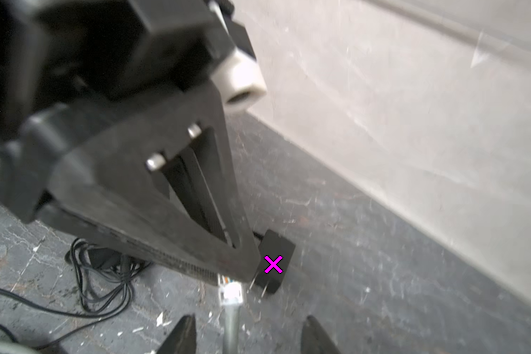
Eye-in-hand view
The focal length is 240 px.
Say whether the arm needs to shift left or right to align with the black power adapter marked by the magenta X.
right

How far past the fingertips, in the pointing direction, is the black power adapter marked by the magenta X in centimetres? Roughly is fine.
12

